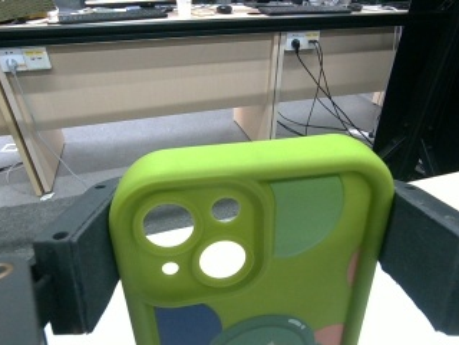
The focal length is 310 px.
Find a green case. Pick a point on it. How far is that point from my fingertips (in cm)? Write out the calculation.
Where the fingertips would meet: pixel (251, 194), depth ≈ 11.4 cm
Green case: pixel (301, 189), depth ≈ 7.6 cm
Forward = object depth − fingertip depth = 7.6 − 11.4 = -3.8 cm
Right of the fingertips ≈ 0.9 cm
Down from the fingertips ≈ -0.4 cm
Distance = √(forward² + right² + down²) = √((-3.8)² + 0.9² + (-0.4)²) = 3.9 cm
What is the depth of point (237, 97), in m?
1.594
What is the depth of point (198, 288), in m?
0.081
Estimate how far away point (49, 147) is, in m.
1.698
